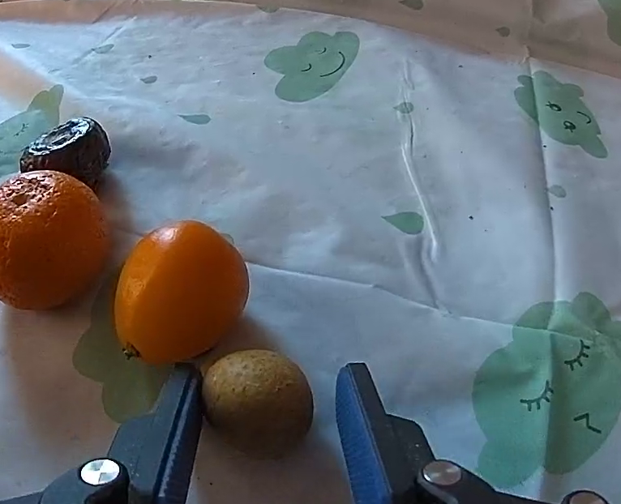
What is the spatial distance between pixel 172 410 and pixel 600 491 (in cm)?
11.1

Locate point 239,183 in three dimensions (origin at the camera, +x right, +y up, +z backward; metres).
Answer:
(-0.026, 0.025, -0.179)

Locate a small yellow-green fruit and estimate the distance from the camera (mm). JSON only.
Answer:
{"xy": [257, 402], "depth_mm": 106}

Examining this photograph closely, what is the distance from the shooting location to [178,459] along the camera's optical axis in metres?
0.086

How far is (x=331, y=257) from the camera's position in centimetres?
15.6

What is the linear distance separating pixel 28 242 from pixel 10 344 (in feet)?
0.121

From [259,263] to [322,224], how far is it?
26 millimetres

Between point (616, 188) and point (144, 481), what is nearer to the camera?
point (144, 481)

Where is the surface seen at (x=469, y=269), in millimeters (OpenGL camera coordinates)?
(51, -6, -152)

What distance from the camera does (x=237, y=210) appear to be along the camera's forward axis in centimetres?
17.0

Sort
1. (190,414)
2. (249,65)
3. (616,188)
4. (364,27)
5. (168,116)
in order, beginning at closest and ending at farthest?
(190,414)
(616,188)
(168,116)
(249,65)
(364,27)

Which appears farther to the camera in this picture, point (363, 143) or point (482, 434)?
point (363, 143)

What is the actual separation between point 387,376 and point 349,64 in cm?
16.4

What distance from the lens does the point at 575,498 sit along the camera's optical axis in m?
0.067

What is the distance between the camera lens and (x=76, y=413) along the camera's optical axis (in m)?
0.122

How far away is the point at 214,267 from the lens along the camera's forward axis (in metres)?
0.124

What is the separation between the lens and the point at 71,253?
13.0 cm

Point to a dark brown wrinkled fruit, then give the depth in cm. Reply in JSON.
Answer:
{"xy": [65, 149], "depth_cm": 16.2}

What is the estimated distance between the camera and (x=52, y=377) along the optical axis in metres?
0.129
